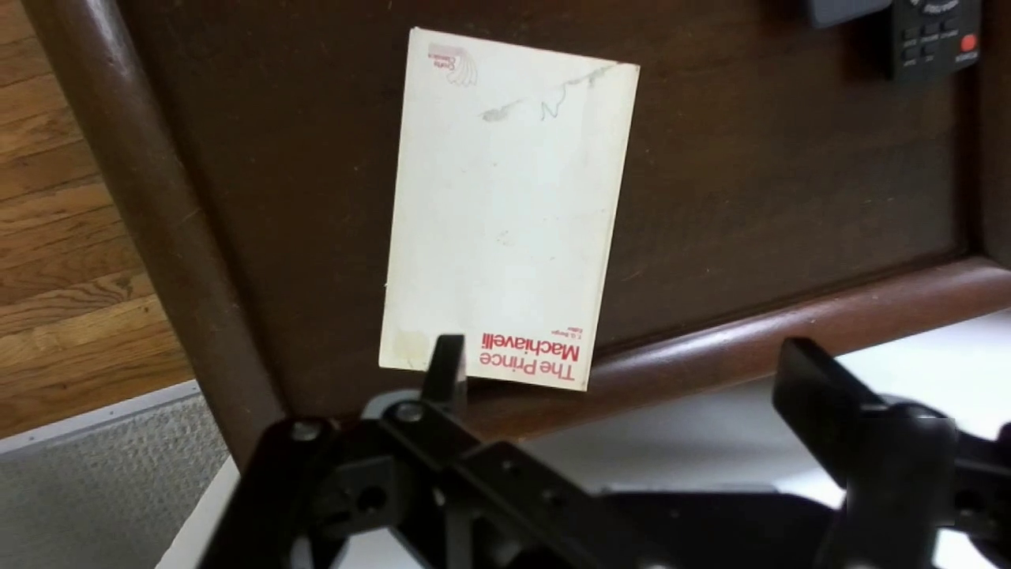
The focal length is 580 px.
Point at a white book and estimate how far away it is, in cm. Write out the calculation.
Pixel: (517, 111)
Edge pixels: (472, 375), (525, 47)
Span in pixels = √((525 − 472)² + (375 − 47)²) = 332 px
Physical span ≈ 18.9 cm
Distance from the camera = focal length × physical span / span in pixels = 580 × 18.9 / 332 = 33.0 cm
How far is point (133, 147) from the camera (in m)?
0.292
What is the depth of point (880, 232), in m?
0.368
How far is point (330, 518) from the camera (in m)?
0.111
